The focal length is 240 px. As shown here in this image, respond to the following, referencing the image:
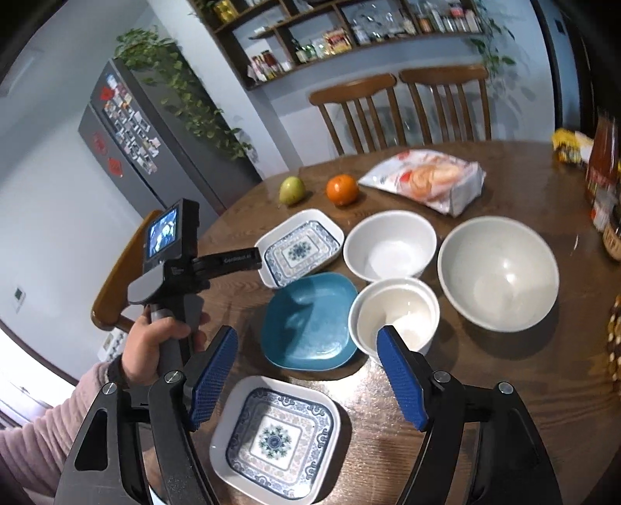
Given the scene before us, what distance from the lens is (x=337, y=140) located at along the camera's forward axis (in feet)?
3.587

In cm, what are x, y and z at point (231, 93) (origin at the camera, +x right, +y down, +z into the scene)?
(-43.6, -97.5, 105.0)

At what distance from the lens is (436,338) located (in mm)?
224

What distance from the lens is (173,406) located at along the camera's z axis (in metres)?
0.061

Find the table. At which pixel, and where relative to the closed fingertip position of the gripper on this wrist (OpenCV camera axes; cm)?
[485, 373], offset (17.6, 7.1, 4.3)

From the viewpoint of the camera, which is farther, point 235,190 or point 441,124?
point 235,190

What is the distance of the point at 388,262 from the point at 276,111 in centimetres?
138.2

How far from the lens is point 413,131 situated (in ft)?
3.533

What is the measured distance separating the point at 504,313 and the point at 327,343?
21.2 cm

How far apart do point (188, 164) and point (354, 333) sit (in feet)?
4.117

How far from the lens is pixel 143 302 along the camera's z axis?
0.624 ft

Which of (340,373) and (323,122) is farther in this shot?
(323,122)

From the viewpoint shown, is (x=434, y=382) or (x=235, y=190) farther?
(x=235, y=190)

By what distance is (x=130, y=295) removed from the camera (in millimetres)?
200

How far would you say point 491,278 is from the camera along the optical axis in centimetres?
22.3

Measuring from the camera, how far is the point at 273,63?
95.1 centimetres

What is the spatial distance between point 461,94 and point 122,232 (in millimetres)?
2325

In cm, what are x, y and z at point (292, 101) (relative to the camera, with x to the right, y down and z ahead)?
(-9.5, -97.7, 118.6)
